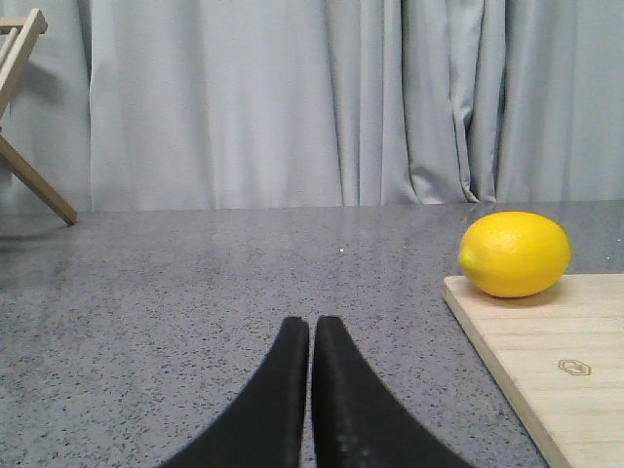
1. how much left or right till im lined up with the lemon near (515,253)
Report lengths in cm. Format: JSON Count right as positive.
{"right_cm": 14.7}
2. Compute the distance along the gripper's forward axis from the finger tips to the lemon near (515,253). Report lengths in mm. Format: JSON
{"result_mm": 212}
